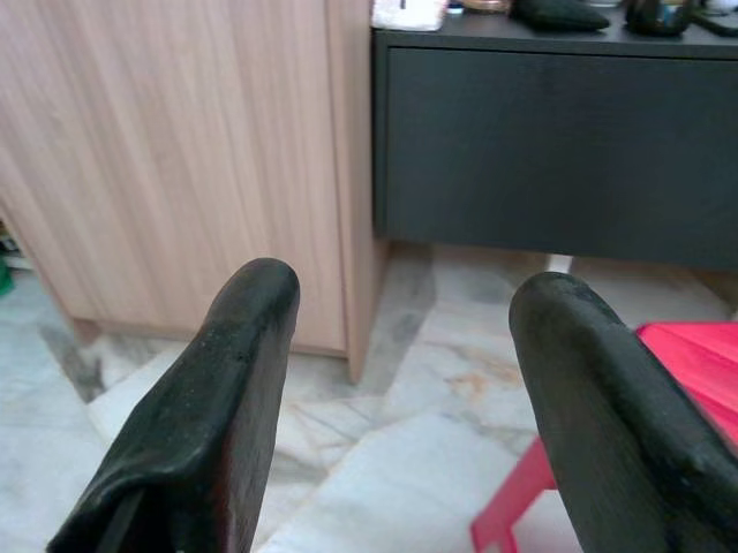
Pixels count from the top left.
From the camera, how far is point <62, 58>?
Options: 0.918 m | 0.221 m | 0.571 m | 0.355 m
0.571 m
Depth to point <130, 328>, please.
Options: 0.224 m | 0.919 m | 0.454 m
0.919 m
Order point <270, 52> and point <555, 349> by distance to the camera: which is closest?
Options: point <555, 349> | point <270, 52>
point <555, 349>
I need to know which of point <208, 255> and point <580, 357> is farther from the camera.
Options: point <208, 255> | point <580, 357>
point <208, 255>
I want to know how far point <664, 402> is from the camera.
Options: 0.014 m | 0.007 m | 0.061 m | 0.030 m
0.061 m
